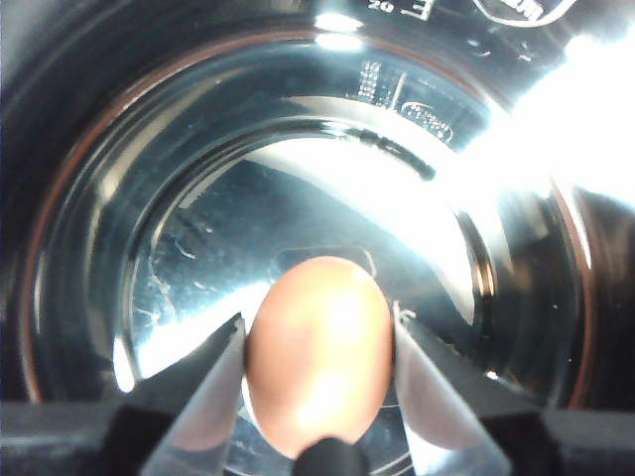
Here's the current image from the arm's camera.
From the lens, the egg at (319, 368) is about 108 mm away.
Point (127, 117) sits 144 mm from the camera.
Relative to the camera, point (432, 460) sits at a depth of 98 mm.
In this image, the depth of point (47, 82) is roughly 113 mm.
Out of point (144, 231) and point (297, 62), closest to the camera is point (297, 62).
